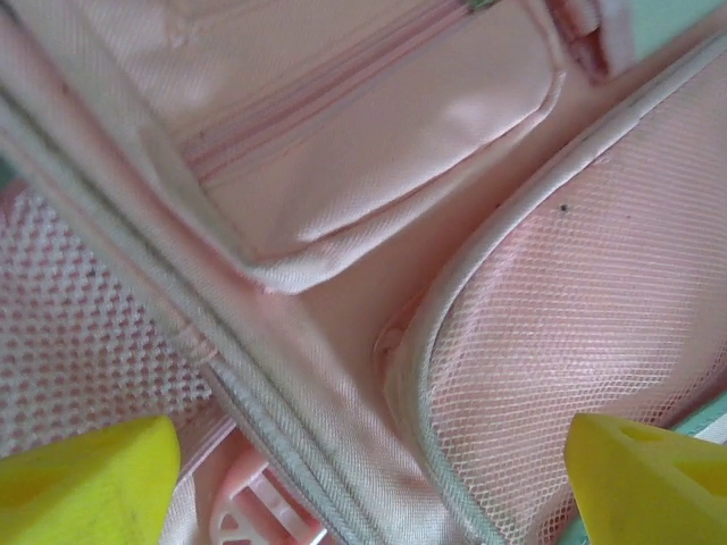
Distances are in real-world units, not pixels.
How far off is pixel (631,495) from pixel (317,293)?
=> Around 2.9 inches, point to point.
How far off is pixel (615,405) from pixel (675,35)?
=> Around 4.8 inches, point to point.
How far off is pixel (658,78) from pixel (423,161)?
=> Around 3.5 inches, point to point.
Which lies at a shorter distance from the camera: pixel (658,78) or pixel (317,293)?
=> Pixel (317,293), by the look of it.
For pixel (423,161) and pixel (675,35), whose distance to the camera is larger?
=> Farther: pixel (675,35)
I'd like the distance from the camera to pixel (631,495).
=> Close to 2.8 inches.
